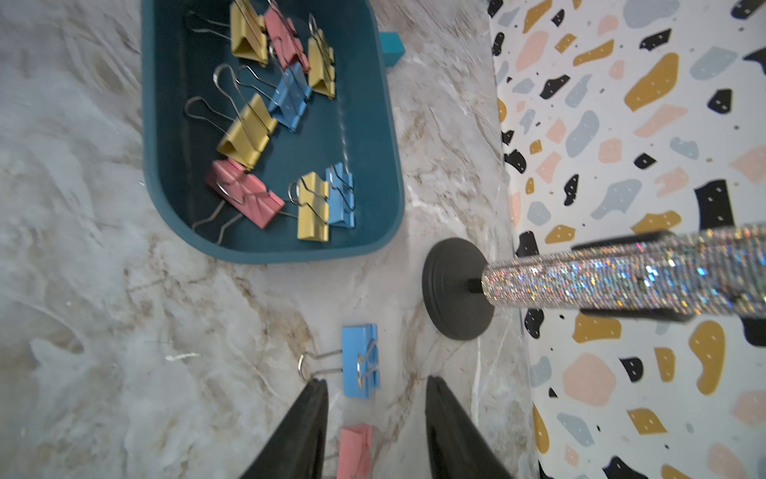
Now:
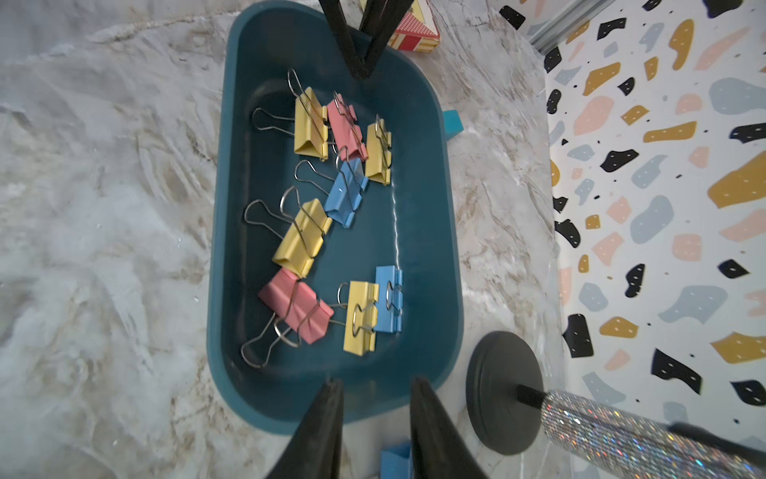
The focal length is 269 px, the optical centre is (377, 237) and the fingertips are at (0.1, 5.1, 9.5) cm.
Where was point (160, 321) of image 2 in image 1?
[105, 199]
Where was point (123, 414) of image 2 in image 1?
[74, 278]
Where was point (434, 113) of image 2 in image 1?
[368, 20]
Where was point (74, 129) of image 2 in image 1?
out of view
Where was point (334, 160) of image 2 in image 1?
[276, 69]
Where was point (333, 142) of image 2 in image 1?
[273, 52]
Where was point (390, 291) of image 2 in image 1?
[341, 191]
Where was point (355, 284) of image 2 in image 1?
[304, 177]
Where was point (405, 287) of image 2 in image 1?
[355, 189]
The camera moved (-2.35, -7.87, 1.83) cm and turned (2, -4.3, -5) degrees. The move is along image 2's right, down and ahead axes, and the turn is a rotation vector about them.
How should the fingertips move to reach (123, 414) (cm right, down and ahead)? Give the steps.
Match in image 1: (74, 278)
Lens distortion: small
With the camera's turn undone = (74, 278) rotated by (-2, 4.3, 5) degrees = (113, 260)
Shift in y = 260 - 414 = -154 px
Pixels from centre = 260 - 237 = 23 px
Depth = (focal length · move down - pixels from centre · move ahead) / shift = (269 · (-7.87) - 23 · 1.83) / (-154) = (-2117.03 - 42.09) / (-154) = -2159.12 / (-154) = 14.0 cm
Right of the camera ≈ -13.3 cm
Down from the camera ≈ 8.6 cm
From the fingertips = (right, down, depth) - fingertips = (-13.3, 8.6, 14.0) - (0.1, 5.1, 9.5) = (-13.4, 3.5, 4.5) cm
Would closing now pinch that exact spot? no
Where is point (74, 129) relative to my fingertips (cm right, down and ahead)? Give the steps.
Match in image 1: out of view, so can't triangulate
Depth by eye ≈ 16.2 cm
Right of the camera ≈ -18.3 cm
Down from the camera ≈ -6.1 cm
From the fingertips = (right, down, depth) - fingertips = (-18.3, -6.1, 16.2) - (0.1, 5.1, 9.5) = (-18.4, -11.2, 6.7) cm
Would closing now pinch that exact spot? no
